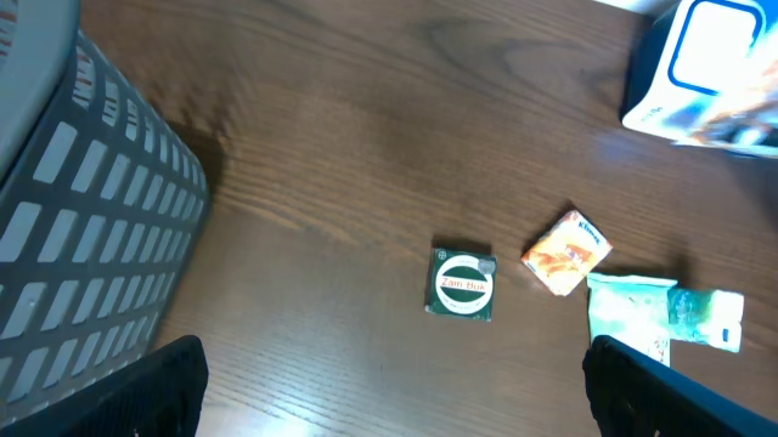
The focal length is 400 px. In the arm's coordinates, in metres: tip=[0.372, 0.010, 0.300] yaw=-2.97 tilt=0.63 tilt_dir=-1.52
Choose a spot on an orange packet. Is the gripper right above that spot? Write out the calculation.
Orange packet: at (571, 249)
Where the gripper would land: (363, 303)
Error right in the picture: about 0.203 m
Error up in the picture: about 0.054 m
Picture right, in the arm's axes = (cos(yaw), sin(yaw)) = (cos(-2.97), sin(-2.97)) = (-0.985, -0.171)
Picture up, in the arm's axes = (-sin(yaw), cos(yaw)) = (0.171, -0.985)
Move = error right * picture right + error up * picture up = 0.203 * (-0.985, -0.171) + 0.054 * (0.171, -0.985) = (-0.191, -0.088) m
Target = tip + move = (0.372, 0.010) + (-0.191, -0.088) = (0.181, -0.078) m
Length of the move = sqrt((-0.191)^2 + (-0.088)^2) = 0.210 m
Lined up (within 0.02 m)? 0.210 >= 0.02, so no
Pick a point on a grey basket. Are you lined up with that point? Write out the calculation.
Grey basket: at (103, 189)
Where the gripper would land: (363, 303)
Error right in the picture: about -0.146 m
Error up in the picture: about 0.067 m
Picture right, in the arm's axes = (cos(yaw), sin(yaw)) = (cos(-2.97), sin(-2.97)) = (-0.985, -0.171)
Picture up, in the arm's axes = (-sin(yaw), cos(yaw)) = (0.171, -0.985)
Move = error right * picture right + error up * picture up = -0.146 * (-0.985, -0.171) + 0.067 * (0.171, -0.985) = (0.155, -0.041) m
Target = tip + move = (0.372, 0.010) + (0.155, -0.041) = (0.527, -0.031) m
Length of the move = sqrt(0.155^2 + (-0.041)^2) = 0.160 m
Lined up (within 0.02 m)? 0.160 >= 0.02, so no
